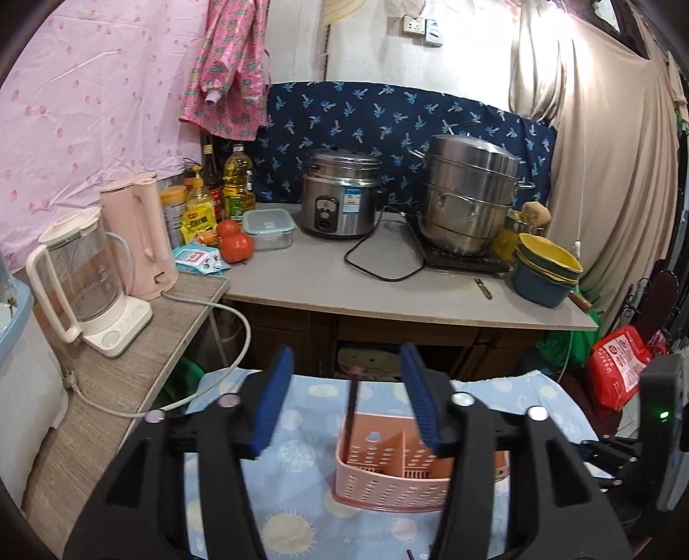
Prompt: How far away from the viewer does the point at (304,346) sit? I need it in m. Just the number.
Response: 0.776

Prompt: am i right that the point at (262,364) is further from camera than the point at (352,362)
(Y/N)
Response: N.

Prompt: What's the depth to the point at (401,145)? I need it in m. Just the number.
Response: 0.892

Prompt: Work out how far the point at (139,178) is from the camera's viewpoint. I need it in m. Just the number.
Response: 0.340

